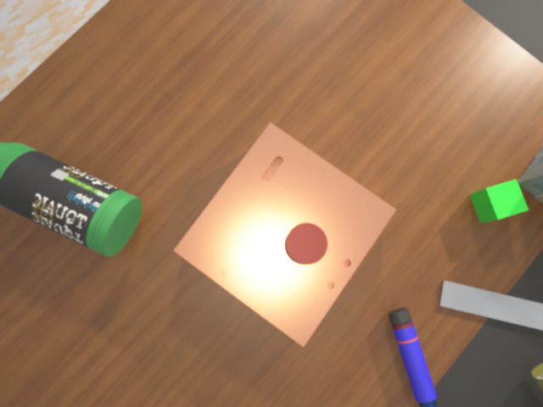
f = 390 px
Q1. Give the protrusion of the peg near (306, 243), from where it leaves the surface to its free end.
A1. Roughly 2.4 cm.

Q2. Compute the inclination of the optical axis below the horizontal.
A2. Roughly 81°.

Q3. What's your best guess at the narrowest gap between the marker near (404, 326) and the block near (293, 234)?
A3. Roughly 4.7 cm.

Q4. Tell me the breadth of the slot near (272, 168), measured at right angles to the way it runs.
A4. Roughly 0.7 cm.

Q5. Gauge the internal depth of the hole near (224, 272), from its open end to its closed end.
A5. Roughly 0.3 cm.

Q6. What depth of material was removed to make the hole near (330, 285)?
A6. Roughly 0.5 cm.

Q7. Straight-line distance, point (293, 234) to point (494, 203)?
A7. Roughly 17.3 cm.

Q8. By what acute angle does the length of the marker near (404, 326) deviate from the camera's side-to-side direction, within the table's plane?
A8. Roughly 74°.

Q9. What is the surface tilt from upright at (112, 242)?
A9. Roughly 0°.

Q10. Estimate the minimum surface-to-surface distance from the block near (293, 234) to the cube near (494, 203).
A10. Roughly 8.1 cm.

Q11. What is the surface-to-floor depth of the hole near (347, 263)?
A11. Roughly 0.6 cm.

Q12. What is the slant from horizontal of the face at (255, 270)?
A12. Roughly 0°.

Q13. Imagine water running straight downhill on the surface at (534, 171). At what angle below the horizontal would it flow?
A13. Roughly 90°.

